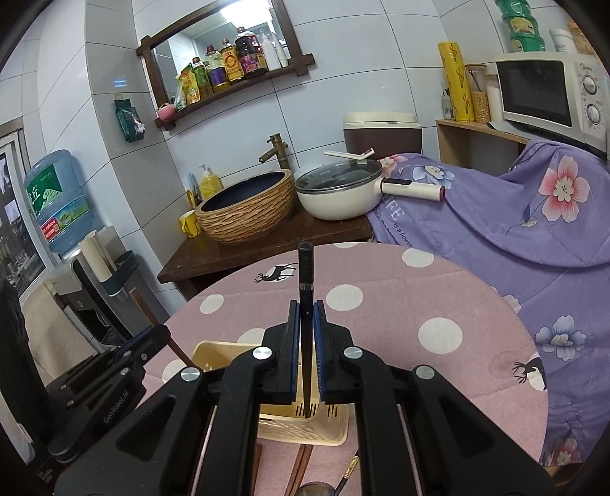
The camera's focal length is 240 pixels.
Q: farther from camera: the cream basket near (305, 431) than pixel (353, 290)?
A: no
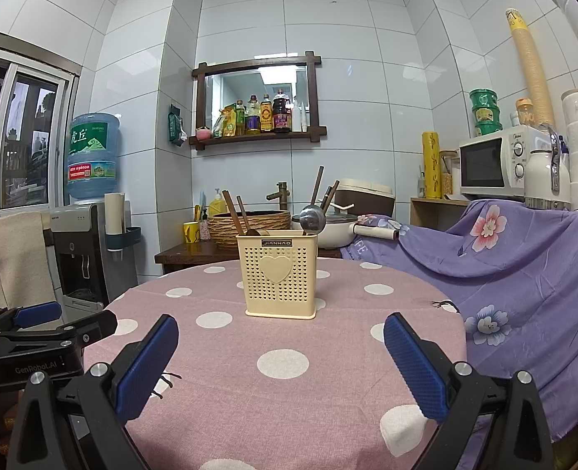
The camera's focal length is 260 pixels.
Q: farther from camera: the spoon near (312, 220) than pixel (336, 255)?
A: no
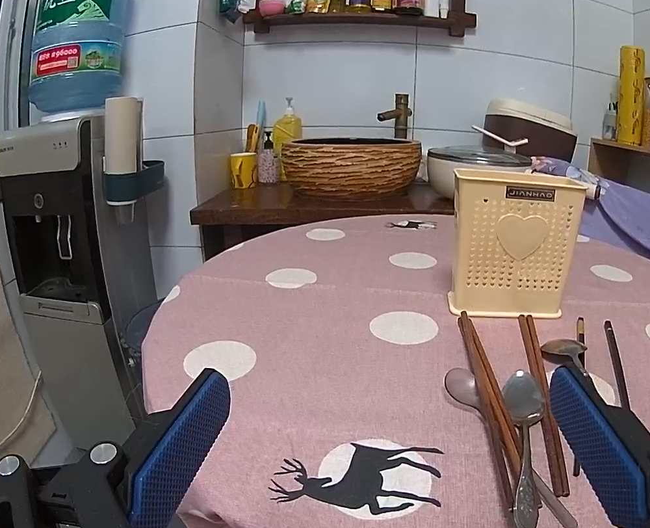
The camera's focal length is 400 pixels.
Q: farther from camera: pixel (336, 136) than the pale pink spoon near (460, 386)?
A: yes
